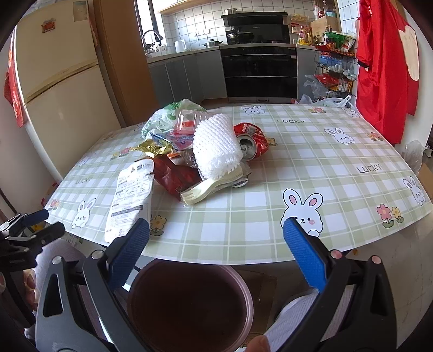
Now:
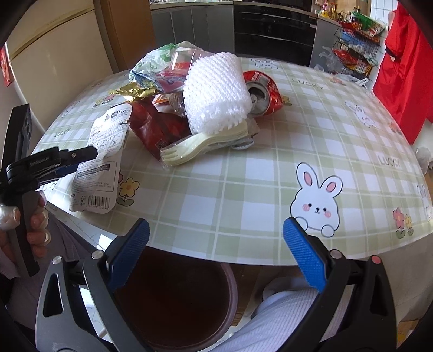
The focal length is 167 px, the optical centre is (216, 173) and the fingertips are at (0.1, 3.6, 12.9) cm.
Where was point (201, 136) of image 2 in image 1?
[209, 180]
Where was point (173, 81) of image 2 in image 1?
[184, 141]
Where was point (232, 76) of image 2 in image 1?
[226, 135]
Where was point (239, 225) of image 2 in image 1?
[244, 238]
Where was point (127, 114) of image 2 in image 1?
[150, 167]
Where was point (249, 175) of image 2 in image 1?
[248, 204]
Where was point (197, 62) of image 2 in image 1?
[200, 125]
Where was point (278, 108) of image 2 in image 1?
[265, 150]
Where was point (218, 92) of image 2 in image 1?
[218, 148]
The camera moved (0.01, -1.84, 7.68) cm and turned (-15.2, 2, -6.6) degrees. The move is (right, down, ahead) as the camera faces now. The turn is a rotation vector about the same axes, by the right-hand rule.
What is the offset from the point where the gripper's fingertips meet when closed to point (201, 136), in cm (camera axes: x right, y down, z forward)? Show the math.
In image 1: (209, 180)
Lens distortion: small
Corrected for the turn = (209, 180) rotated by (15.2, -2, 6.6) degrees = (205, 134)
Parallax in x = 205 − 201 = 4 px, too small to triangulate
Depth ≈ 20.0 cm
Right of the camera = (x − centre x) × depth ÷ focal length = (201 − 216) × 20.0 ÷ 167 = -1.8 cm
Down from the camera = (y − centre y) × depth ÷ focal length = (136 − 173) × 20.0 ÷ 167 = -4.4 cm
Offset = (right, down, depth) − fingertips = (-1.8, -4.4, 20.0) − (0.1, 3.6, 12.9) = (-1.9, -8.0, 7.1) cm
If I closed now, would that point be between the fingertips? no
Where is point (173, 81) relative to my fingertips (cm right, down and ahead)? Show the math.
In image 1: (184, 141)
Lens distortion: too large to triangulate
Depth ≈ 19.7 cm
Right of the camera ≈ -5.9 cm
Down from the camera ≈ -12.5 cm
Offset = (right, down, depth) − fingertips = (-5.9, -12.5, 19.7) − (0.1, 3.6, 12.9) = (-6.0, -16.1, 6.8) cm
If I closed now, would that point be between the fingertips? no
